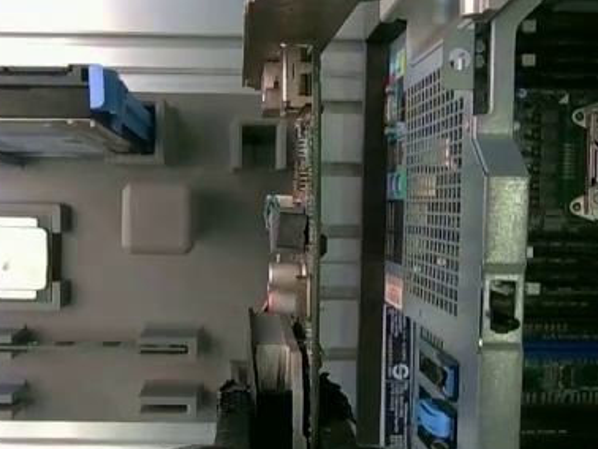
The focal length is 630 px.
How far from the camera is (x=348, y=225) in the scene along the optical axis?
40.4 centimetres

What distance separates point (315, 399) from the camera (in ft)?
0.437

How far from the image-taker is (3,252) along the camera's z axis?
1.190 ft

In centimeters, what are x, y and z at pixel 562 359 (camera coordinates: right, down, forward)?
(16.4, 8.5, 40.2)

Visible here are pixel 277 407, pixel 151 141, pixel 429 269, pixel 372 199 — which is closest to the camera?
pixel 277 407

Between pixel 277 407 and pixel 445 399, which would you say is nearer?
pixel 277 407

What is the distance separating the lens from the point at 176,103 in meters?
0.386

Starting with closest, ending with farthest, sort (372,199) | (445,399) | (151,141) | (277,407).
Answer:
(277,407) → (445,399) → (151,141) → (372,199)

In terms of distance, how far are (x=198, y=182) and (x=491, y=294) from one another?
208mm

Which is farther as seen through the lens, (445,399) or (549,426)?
(549,426)

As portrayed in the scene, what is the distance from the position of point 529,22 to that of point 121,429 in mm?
354

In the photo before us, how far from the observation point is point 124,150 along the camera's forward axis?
13.43 inches

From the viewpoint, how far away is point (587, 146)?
0.396 metres

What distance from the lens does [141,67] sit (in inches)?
15.33

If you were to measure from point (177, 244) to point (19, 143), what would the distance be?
114 mm

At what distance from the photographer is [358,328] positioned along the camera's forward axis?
1.291 ft

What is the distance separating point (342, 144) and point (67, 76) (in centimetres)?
20.4

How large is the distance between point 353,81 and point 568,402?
244mm

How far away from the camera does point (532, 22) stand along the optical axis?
14.69 inches

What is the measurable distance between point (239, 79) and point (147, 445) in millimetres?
242

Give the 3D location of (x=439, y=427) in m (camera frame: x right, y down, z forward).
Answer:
(0.060, 0.088, 0.273)

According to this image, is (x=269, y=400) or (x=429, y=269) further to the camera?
(x=429, y=269)

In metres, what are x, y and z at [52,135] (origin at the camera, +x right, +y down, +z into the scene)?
(-0.111, -0.040, 0.273)
